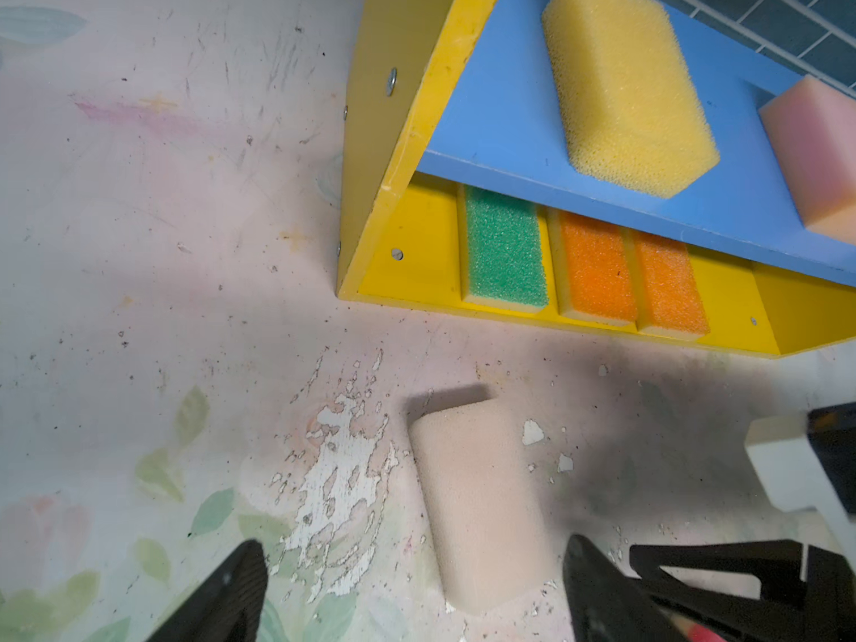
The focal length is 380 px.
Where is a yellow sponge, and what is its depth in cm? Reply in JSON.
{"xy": [638, 135], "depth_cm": 17.1}
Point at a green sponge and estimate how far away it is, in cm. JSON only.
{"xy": [502, 275], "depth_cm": 30.1}
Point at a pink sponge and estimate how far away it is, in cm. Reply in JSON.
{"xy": [854, 199], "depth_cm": 23.2}
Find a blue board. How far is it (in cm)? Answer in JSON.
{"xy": [499, 137], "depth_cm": 17.8}
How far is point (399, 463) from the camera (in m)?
0.262
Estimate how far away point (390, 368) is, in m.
0.281
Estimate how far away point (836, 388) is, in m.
0.474
